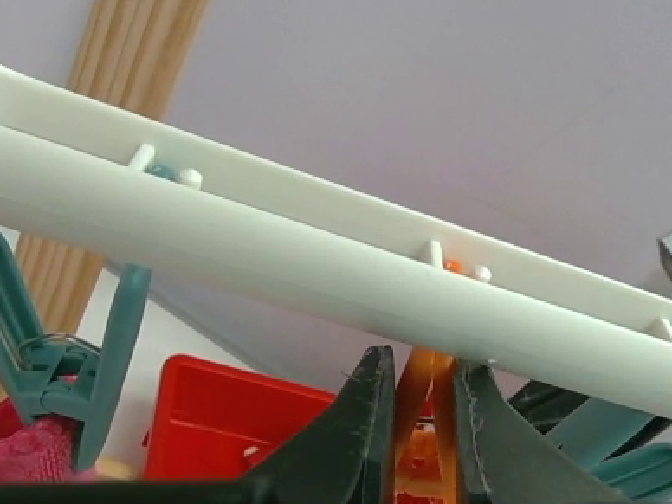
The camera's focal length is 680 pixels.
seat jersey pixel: Can't see any seat jersey
orange clip in view: Yes
nearest pick (point (407,309), point (262,59)): Point (407,309)
